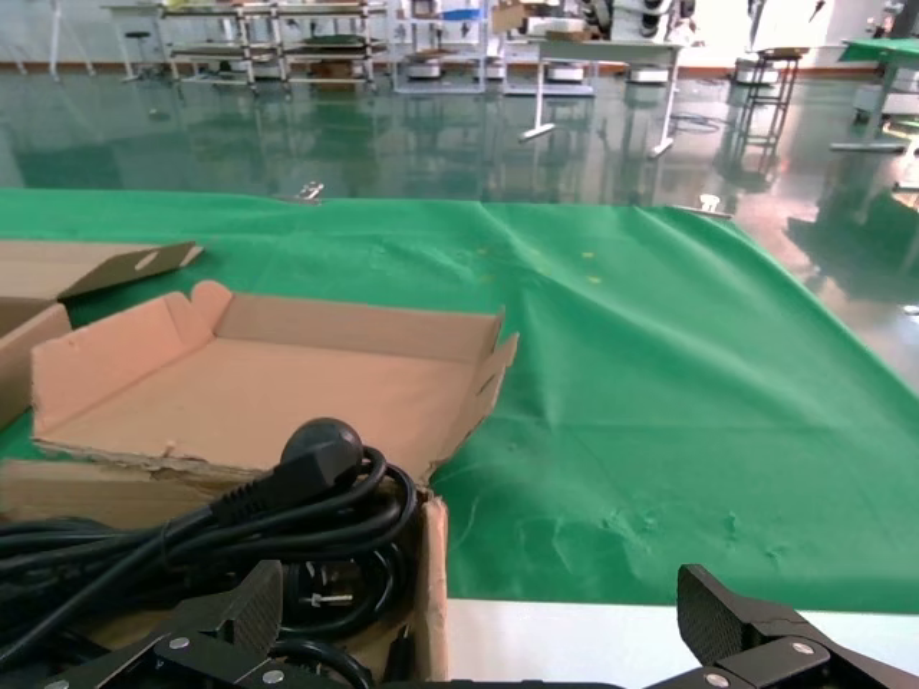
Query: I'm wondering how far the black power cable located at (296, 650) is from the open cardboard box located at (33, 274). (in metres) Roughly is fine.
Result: Somewhere around 0.49m.
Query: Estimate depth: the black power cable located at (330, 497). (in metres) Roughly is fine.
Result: I'd estimate 0.24m.
